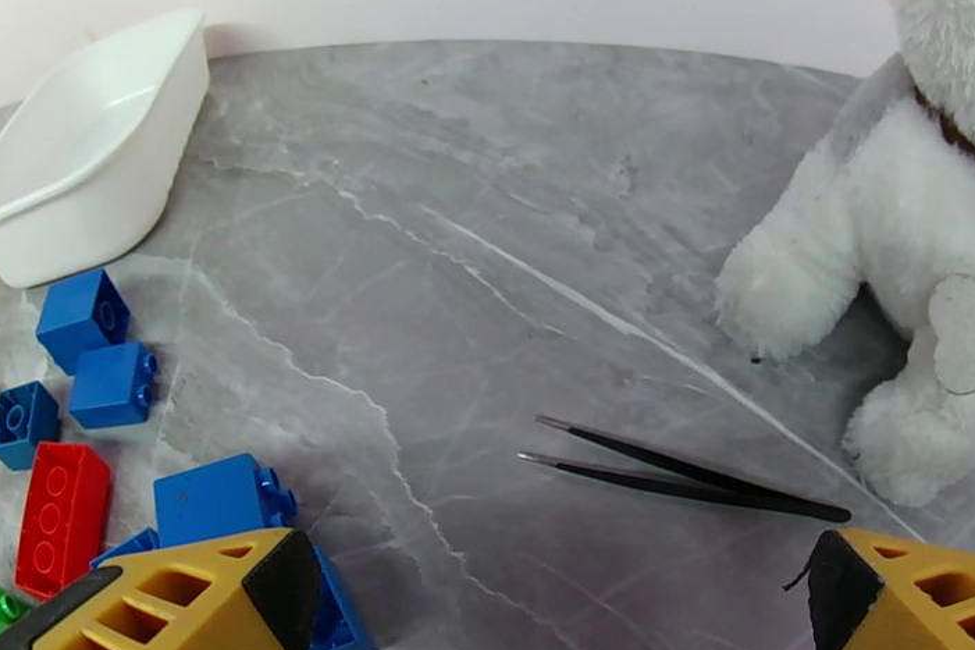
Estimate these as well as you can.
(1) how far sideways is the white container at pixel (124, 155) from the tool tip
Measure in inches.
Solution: left 8.4
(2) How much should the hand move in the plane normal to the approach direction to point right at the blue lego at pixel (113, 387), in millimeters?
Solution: left 181, then down 36
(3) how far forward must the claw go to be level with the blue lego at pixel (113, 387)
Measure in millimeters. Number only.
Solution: 82
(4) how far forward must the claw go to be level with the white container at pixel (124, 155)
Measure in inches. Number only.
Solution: 6.5
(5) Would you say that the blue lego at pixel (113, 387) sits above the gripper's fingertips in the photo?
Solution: yes
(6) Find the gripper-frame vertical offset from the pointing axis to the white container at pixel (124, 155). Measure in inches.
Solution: up 1.5
